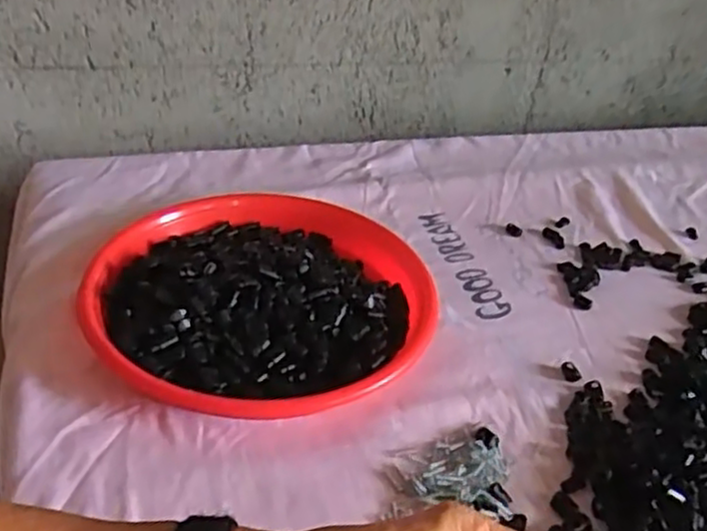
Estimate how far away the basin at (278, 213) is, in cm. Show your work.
Endpoints: (77, 306), (440, 306)
True size ~ 27.7 cm
Size in the image = 440 - 77 = 363 px
Focal length ~ 730 px
Depth = focal length * true size / size in the image = 730 * 27.7 / 363 = 55.7 cm
